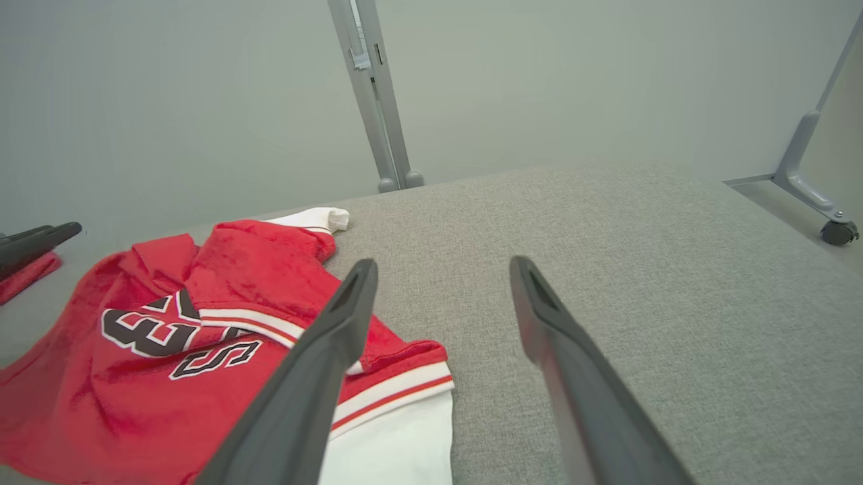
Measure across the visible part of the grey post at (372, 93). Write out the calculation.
Real size ≈ 7.8 cm
Edge pixels: (355, 98), (393, 88)
Apparent size = √((393 − 355)² + (98 − 88)²) = 39 px
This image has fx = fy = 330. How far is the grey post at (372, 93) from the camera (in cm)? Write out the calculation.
Depth = focal length × real size / apparent size = 330 × 7.8 / 39 = 66.0 cm
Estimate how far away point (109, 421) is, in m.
0.220
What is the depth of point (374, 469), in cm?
18.4
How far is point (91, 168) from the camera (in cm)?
68.9
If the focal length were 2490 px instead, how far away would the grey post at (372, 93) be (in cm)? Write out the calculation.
Depth = focal length × real size / apparent size = 2490 × 7.8 / 39 = 498.0 cm
